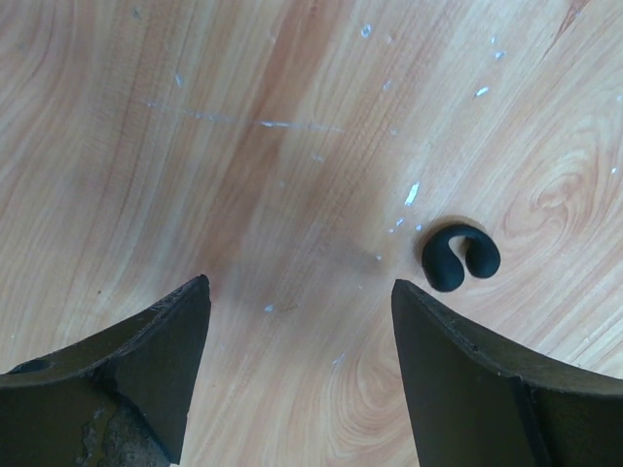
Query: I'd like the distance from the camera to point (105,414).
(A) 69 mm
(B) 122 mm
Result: A
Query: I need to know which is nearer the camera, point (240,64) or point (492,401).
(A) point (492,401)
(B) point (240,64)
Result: A
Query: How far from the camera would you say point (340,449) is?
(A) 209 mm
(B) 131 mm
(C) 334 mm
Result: A
